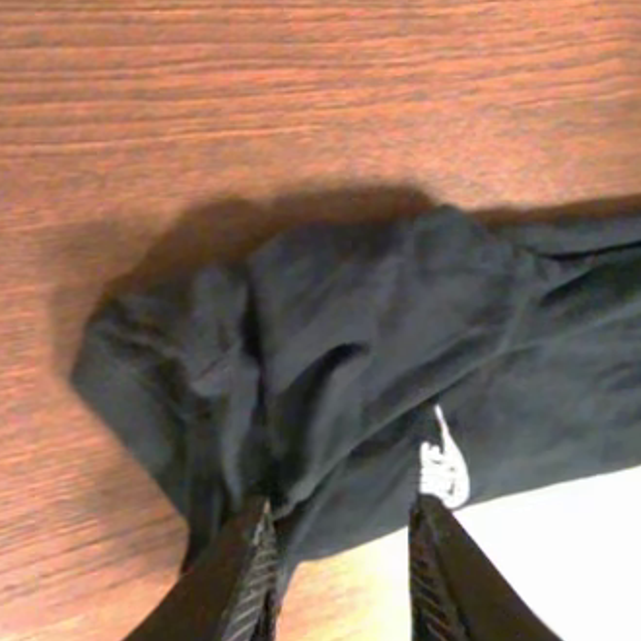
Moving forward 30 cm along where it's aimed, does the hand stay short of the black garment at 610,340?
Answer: no
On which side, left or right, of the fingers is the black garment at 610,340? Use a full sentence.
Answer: To bring the tool in line with the black garment at 610,340, nudge it right.
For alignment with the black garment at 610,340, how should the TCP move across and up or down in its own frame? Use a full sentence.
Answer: The in-plane displacement from the gripper axis to the black garment at 610,340 amounts to 12.6 cm right and 7.5 cm down.
